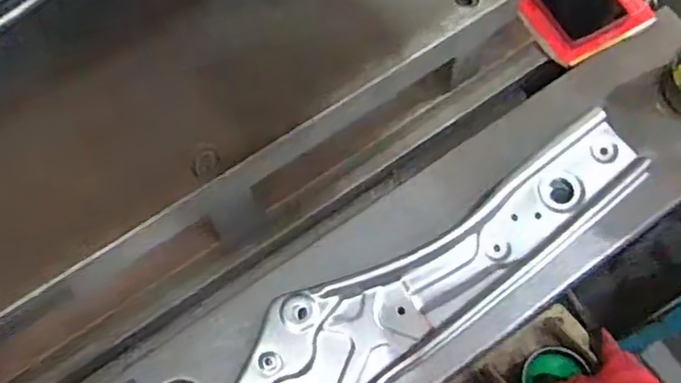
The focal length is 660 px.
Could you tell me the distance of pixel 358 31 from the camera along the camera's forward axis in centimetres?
53.8

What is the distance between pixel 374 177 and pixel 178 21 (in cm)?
23.1

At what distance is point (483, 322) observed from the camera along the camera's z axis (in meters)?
0.574

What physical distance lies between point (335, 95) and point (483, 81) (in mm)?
199

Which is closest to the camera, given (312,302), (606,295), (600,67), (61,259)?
(61,259)

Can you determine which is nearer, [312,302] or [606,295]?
[312,302]

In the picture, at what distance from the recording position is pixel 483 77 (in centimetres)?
65.2

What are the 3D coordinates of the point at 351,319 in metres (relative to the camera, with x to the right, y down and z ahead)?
(0.010, 0.108, 0.548)

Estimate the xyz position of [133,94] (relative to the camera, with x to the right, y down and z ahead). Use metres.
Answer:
(-0.149, -0.069, 0.509)

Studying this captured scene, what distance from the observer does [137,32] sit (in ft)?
1.666

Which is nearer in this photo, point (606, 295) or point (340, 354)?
point (340, 354)

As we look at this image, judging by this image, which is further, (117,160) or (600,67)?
(600,67)

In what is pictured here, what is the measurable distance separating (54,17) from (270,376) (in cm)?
30.4

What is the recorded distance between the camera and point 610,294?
157.9 centimetres

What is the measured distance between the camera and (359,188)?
0.652 meters

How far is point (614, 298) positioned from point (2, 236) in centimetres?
144.3

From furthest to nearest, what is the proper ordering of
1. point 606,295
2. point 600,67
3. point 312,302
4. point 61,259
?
point 606,295 → point 600,67 → point 312,302 → point 61,259

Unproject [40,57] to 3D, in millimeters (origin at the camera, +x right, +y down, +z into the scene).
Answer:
(-206, -91, 492)

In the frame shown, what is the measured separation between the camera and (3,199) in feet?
1.592

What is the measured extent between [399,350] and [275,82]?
0.236 meters

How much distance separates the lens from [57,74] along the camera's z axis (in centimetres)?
49.9

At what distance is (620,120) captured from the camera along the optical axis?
25.78 inches

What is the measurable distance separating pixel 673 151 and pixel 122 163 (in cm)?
51.8
